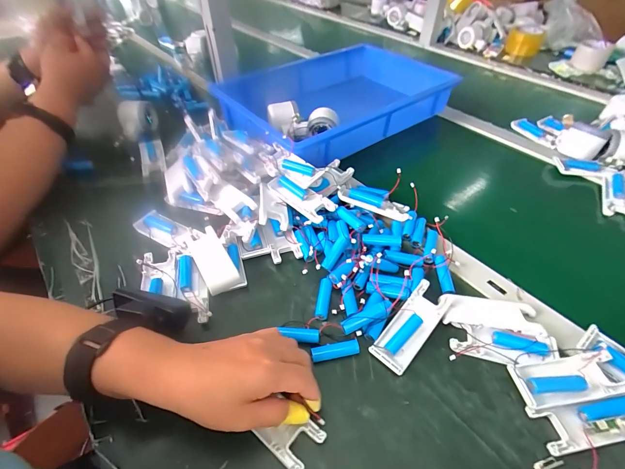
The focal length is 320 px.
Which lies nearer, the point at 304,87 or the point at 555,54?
the point at 304,87

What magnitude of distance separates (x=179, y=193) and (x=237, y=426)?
0.35 meters

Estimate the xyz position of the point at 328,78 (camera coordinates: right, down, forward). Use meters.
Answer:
(0.037, -0.363, 0.744)

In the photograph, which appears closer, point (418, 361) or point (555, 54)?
point (418, 361)

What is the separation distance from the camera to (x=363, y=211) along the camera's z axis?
0.45m

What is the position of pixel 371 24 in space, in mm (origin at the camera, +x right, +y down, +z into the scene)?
(204, -728, 1112)

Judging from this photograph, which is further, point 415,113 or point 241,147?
point 415,113

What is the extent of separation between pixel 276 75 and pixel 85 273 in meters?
0.51

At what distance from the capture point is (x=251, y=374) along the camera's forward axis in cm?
24.8

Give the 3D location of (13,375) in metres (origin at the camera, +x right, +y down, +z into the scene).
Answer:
(-0.250, 0.118, 0.268)

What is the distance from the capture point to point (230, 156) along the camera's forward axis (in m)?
0.48

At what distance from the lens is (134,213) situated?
0.52m

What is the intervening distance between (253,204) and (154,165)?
0.792 ft

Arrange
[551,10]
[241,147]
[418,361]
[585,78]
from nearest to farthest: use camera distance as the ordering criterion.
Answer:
[418,361] → [241,147] → [585,78] → [551,10]

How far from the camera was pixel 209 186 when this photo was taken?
1.540 feet

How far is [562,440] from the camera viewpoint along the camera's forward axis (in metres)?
0.28

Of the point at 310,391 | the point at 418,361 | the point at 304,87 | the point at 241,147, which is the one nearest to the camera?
the point at 310,391

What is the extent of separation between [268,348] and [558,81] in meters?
0.98

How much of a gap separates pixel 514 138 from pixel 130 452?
0.73 metres

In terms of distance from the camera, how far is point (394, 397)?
31.2 centimetres

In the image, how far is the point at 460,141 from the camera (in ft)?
2.15

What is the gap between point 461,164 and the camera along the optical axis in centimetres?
65.9

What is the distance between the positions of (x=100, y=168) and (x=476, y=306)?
0.62 m
